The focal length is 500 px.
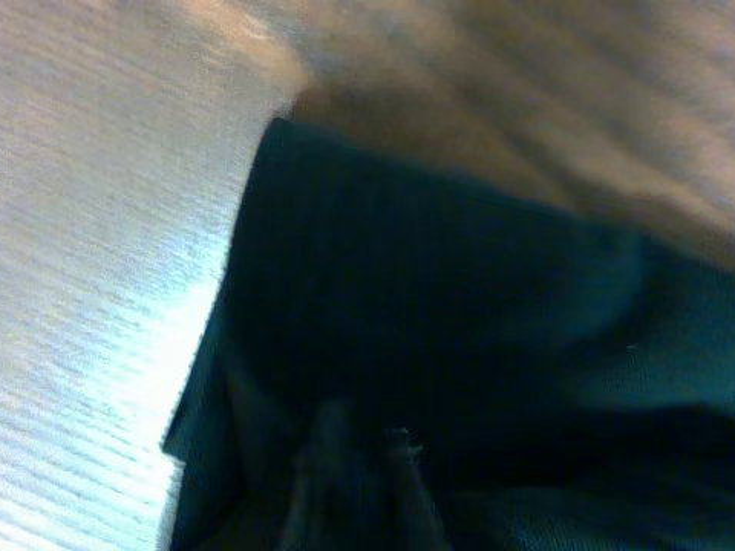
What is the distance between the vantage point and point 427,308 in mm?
142

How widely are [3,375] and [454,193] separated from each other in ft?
0.462

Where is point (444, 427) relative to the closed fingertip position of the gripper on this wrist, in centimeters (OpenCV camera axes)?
(2.5, 1.2, 5.4)

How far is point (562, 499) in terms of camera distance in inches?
5.98

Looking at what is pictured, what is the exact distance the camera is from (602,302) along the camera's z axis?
14.0 centimetres

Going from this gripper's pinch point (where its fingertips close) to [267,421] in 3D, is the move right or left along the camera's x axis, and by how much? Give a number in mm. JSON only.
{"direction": "left", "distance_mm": 28}

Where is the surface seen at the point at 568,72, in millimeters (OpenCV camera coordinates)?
(52, -53, 129)

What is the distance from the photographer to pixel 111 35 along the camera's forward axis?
12.5 cm

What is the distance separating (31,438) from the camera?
148 millimetres

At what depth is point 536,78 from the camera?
0.129 metres

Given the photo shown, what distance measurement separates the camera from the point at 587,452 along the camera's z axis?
15.2cm

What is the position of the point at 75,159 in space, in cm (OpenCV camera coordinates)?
(-7.8, -3.1, 13.1)

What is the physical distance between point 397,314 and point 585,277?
5.3 cm

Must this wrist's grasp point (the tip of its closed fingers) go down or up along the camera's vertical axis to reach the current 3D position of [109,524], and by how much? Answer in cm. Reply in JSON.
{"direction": "down", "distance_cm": 4.5}

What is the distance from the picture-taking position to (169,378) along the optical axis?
14.5 cm

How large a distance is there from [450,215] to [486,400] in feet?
0.182

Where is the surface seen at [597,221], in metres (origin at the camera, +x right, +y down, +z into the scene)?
(0.063, -0.015, 0.137)

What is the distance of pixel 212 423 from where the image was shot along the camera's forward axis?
0.486 ft

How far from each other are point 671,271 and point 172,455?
6.12 inches

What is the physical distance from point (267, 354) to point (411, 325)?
0.140 feet

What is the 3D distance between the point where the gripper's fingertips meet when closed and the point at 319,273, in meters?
0.057

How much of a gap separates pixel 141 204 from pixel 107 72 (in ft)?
0.113
